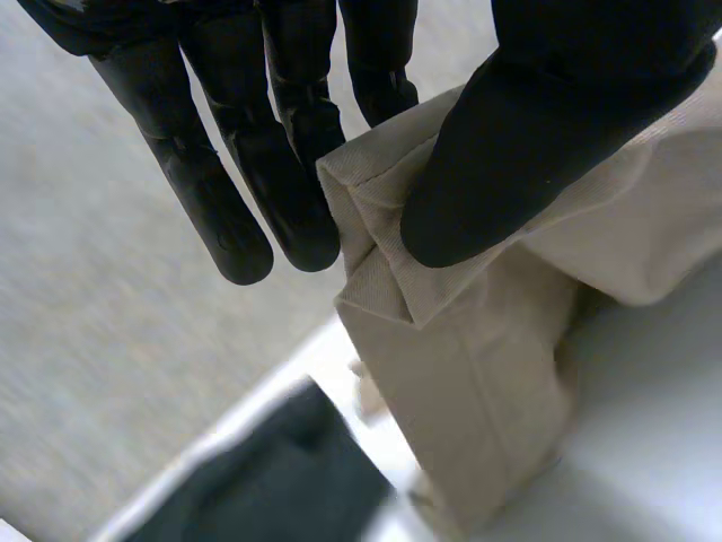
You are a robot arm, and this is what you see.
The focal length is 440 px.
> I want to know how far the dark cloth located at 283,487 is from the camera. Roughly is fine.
The camera is 254mm from the dark cloth located at 283,487.
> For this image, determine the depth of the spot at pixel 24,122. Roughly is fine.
Looks like 531mm.
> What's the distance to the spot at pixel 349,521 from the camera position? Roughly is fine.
Roughly 249mm.
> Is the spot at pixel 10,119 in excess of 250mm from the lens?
yep
